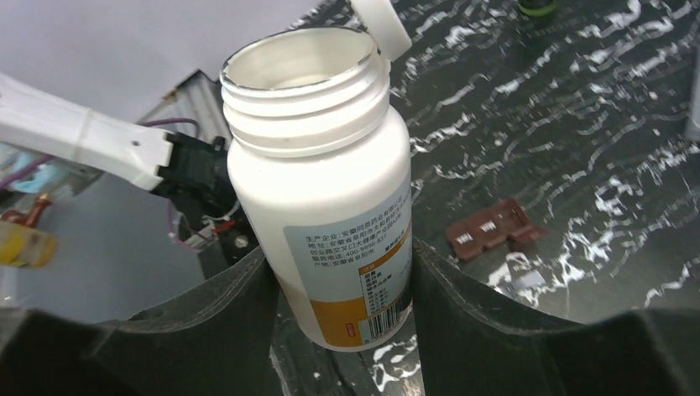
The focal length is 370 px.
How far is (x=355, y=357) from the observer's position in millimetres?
420

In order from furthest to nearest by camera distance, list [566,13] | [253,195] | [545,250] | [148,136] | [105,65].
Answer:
[105,65] → [566,13] → [148,136] → [545,250] → [253,195]

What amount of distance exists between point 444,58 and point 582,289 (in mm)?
358

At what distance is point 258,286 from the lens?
10.5cm

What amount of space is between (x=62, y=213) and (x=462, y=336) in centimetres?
87.5

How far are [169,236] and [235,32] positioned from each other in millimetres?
399

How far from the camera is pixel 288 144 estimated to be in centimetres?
7.8

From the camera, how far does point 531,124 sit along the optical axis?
0.452 m

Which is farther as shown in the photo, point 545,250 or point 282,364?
point 282,364

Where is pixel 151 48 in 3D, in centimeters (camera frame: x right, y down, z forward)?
(-35.6, -26.9, 65.0)

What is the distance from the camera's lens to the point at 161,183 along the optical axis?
0.432 m

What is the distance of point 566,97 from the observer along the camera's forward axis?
45.0 cm

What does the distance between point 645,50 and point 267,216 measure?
54.6cm

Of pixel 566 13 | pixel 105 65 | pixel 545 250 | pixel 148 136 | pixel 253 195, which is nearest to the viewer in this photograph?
pixel 253 195

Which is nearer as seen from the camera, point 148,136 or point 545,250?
point 545,250

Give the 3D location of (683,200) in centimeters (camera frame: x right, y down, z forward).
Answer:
(34.0, 0.2, 36.6)

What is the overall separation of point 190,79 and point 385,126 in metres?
0.764

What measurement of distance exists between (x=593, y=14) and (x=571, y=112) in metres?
0.154

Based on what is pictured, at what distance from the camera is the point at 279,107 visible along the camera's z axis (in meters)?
0.076

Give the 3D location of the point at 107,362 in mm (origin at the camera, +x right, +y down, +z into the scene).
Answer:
(-31, 21, 46)

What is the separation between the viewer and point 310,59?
0.099 m

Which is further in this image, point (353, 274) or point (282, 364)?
point (282, 364)

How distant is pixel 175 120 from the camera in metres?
0.690
